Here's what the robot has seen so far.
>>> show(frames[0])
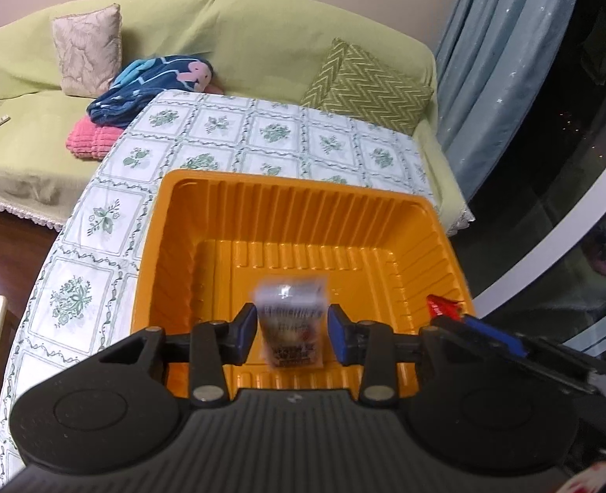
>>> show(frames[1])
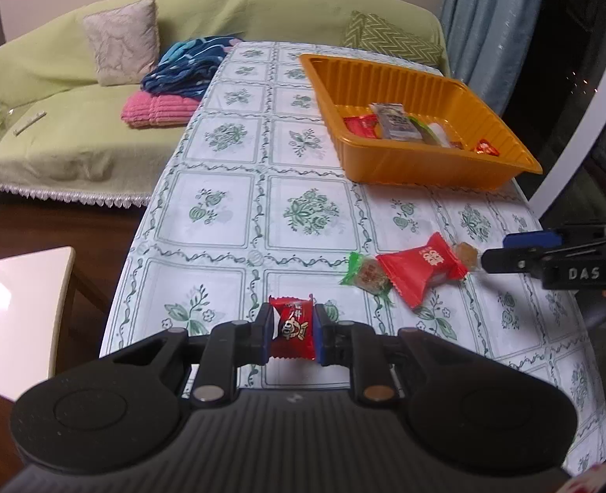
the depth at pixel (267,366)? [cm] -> 17.1 cm
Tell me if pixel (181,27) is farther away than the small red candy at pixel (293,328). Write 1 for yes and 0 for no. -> 1
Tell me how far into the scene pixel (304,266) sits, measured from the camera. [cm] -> 21.6 cm
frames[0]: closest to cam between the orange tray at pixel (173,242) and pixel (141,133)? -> the orange tray at pixel (173,242)
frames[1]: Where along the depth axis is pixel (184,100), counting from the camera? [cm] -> 81.4 cm
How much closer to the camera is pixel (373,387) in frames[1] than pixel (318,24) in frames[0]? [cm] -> 78.0 cm
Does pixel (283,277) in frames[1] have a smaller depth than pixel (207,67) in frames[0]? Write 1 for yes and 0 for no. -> 1
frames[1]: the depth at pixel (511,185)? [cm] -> 33.0 cm
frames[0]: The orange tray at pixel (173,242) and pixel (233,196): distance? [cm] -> 6.9 cm
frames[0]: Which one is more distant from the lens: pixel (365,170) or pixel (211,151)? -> pixel (365,170)
